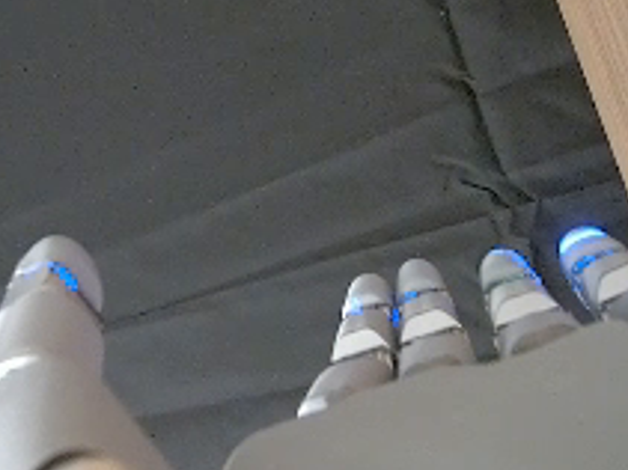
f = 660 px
The range from the camera to the black curtain near (188, 78) is 0.736 m.
Measured from the camera, the point at (593, 22) is 0.443 m away.
The estimated depth of the point at (325, 144) from the camera is 0.661 m.
Of the point at (135, 69) and the point at (215, 453), nearest the camera position is the point at (215, 453).
Looking through the camera, the point at (69, 46) is about 0.814 m away.
